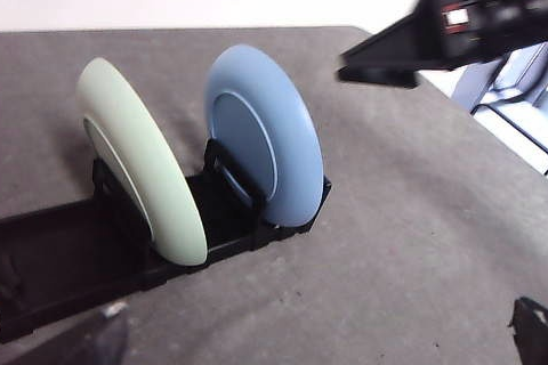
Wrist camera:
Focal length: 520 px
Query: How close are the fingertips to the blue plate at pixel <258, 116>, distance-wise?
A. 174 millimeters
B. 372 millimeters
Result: B
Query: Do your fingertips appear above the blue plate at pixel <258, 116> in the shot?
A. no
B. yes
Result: A
